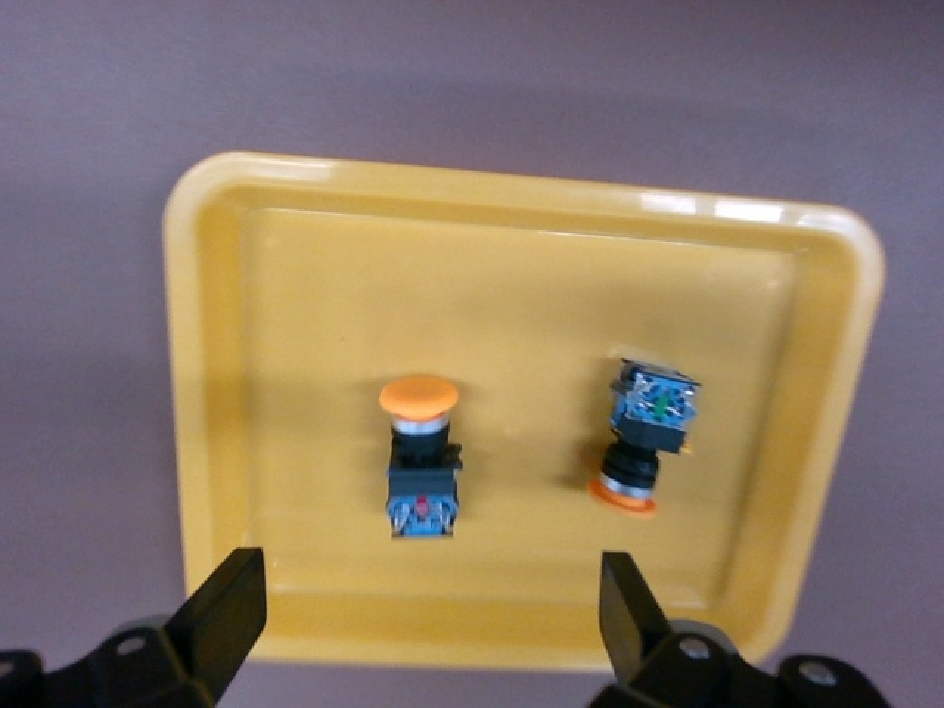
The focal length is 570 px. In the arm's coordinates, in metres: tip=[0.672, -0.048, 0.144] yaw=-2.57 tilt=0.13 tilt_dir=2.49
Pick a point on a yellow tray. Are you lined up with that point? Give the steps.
Yellow tray: pixel (326, 279)
Going straight down, the gripper lands at: (440, 421)
Gap right in the picture: about -0.055 m
Gap up in the picture: about 0.066 m
Picture right, in the arm's axes = (cos(yaw), sin(yaw)) = (cos(-2.57), sin(-2.57)) = (-0.841, -0.541)
Picture up, in the arm's axes = (-sin(yaw), cos(yaw)) = (0.541, -0.841)
Move = gap right * picture right + gap up * picture up = -0.055 * (-0.841, -0.541) + 0.066 * (0.541, -0.841) = (0.082, -0.026) m
Target = tip + move = (0.672, -0.048) + (0.082, -0.026) = (0.754, -0.074) m
Length of the move = sqrt(0.082^2 + (-0.026)^2) = 0.086 m
Lined up (within 0.02 m)? 0.086 >= 0.02, so no
